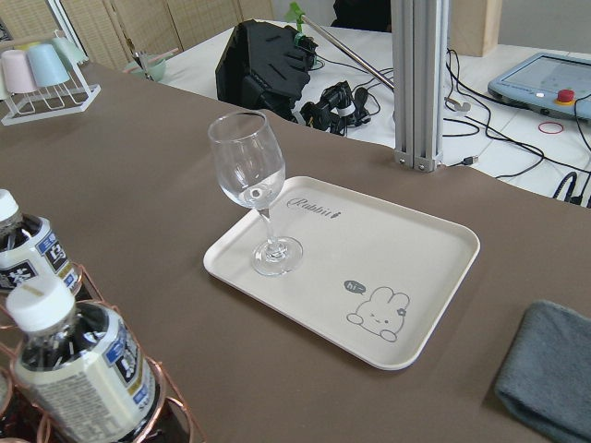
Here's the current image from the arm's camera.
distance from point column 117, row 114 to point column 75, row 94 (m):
0.236
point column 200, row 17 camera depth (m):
2.218
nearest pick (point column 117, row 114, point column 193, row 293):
point column 193, row 293
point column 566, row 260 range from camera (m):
0.482
